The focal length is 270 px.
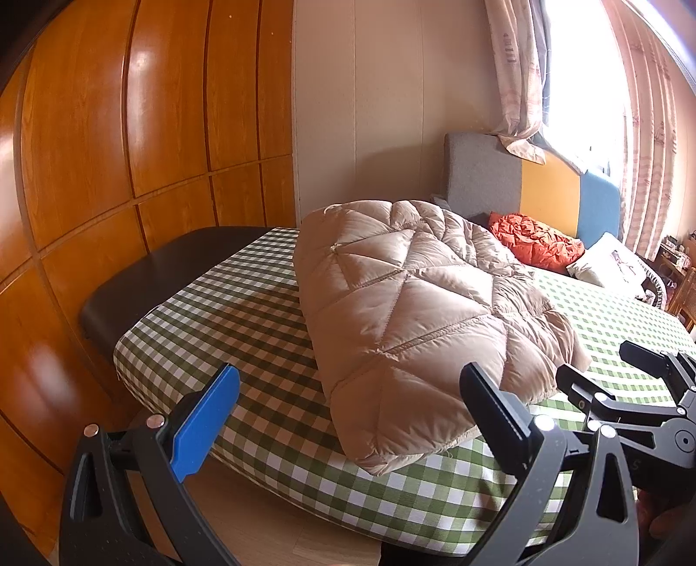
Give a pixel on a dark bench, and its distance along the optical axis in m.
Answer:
(157, 277), 0.513 m

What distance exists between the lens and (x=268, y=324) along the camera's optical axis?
36.9 centimetres

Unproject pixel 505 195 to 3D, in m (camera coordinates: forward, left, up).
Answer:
(1.004, -0.712, 0.425)

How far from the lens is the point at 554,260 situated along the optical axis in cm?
76.3

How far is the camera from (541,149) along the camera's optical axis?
0.904 metres

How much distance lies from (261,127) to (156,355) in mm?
1190

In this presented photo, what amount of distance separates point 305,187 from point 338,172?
0.236 meters

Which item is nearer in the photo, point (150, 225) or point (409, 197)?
point (150, 225)

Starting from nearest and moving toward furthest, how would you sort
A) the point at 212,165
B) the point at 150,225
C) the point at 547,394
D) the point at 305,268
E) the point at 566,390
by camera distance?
1. the point at 566,390
2. the point at 547,394
3. the point at 305,268
4. the point at 150,225
5. the point at 212,165

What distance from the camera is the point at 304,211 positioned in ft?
5.352

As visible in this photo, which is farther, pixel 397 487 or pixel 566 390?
pixel 397 487

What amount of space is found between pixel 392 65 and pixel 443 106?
359mm

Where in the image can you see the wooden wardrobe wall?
[108,152]

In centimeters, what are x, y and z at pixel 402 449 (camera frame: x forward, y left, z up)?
(16.3, -3.9, -11.3)

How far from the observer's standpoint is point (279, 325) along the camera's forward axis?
36.7 cm

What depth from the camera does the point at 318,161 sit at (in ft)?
4.709

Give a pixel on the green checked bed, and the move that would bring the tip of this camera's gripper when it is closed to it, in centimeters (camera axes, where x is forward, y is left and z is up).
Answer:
(242, 331), offset (22.6, 14.7, -2.4)

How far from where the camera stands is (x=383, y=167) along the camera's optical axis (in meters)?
1.368

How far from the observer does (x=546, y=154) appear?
0.895 m
